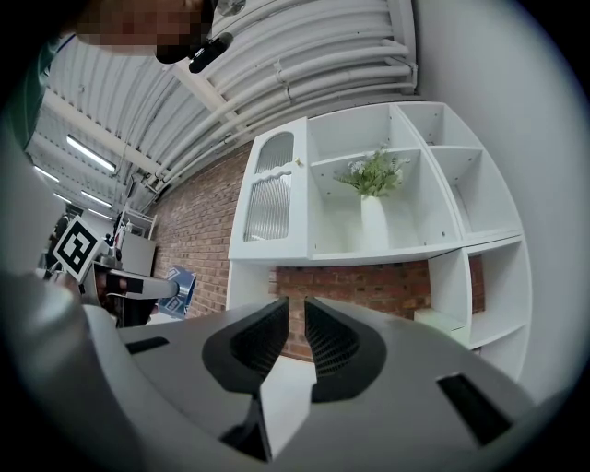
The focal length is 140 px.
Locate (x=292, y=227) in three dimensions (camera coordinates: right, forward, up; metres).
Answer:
(-0.010, 0.401, 0.012)

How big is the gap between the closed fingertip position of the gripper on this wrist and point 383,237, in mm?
365

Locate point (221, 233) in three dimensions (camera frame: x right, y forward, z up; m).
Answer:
(-0.599, 1.042, -0.018)

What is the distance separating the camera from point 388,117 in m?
0.481

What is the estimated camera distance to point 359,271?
588 mm

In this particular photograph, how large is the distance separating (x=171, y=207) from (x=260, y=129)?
189.3cm

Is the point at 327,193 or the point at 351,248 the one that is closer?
the point at 351,248

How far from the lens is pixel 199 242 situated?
1.147 m

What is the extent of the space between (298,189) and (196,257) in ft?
3.905

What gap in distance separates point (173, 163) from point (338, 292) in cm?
304.4

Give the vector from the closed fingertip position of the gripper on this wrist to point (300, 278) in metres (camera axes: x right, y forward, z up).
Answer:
(0.031, 0.578, -0.188)

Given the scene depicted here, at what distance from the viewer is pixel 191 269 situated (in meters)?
1.093

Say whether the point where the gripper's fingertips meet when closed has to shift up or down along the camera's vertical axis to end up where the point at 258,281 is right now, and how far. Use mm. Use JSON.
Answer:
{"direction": "down", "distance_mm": 175}

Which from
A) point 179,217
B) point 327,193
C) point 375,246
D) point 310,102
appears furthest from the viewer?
point 179,217

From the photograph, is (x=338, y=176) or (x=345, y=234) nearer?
(x=338, y=176)

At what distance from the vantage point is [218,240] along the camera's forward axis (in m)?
1.038

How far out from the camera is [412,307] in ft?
1.473

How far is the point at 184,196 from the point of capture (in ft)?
5.509

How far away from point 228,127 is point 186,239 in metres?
1.250

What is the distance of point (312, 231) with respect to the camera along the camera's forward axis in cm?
42.6

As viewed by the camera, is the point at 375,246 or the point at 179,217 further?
the point at 179,217

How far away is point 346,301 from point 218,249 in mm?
951

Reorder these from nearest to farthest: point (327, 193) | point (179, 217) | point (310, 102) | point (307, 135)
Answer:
point (307, 135), point (327, 193), point (310, 102), point (179, 217)

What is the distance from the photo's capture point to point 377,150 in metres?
0.349

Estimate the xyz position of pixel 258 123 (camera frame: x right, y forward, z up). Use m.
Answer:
(-0.366, 1.135, 1.047)

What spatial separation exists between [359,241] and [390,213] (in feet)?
0.615

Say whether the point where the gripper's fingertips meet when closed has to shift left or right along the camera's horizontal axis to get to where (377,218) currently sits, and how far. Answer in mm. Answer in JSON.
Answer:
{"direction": "right", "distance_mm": 251}
